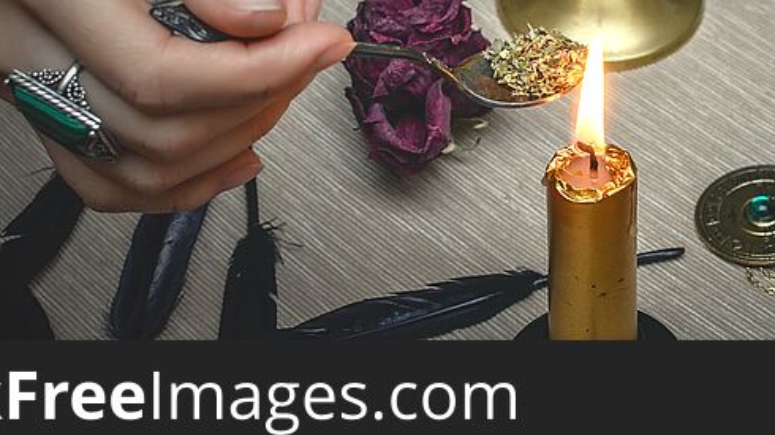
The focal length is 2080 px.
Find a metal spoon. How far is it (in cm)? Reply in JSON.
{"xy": [459, 73], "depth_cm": 58.9}
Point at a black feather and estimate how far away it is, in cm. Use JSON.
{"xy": [435, 307], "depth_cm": 55.9}
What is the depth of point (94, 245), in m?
0.580
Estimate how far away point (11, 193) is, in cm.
59.3
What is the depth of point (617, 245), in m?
0.483
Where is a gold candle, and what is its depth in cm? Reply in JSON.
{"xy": [592, 225], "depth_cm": 47.6}
